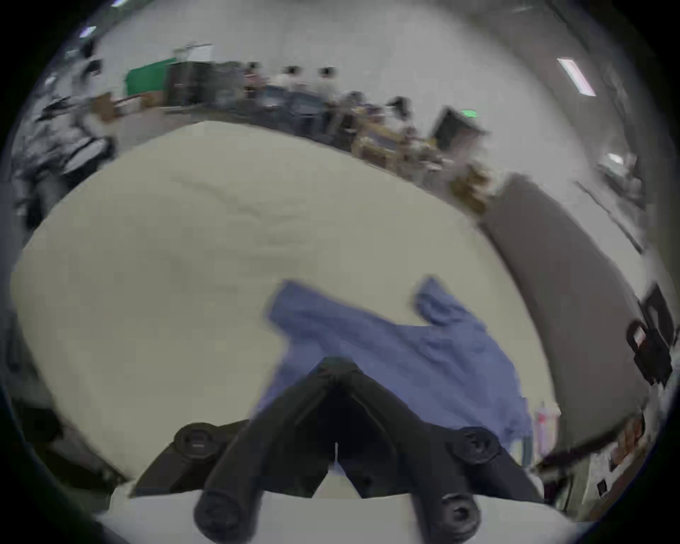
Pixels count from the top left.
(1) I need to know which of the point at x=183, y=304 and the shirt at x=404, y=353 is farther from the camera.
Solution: the shirt at x=404, y=353
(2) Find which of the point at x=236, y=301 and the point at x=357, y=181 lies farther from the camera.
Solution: the point at x=357, y=181
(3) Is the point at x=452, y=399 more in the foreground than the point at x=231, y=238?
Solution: yes
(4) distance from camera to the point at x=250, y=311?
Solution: 0.29 m
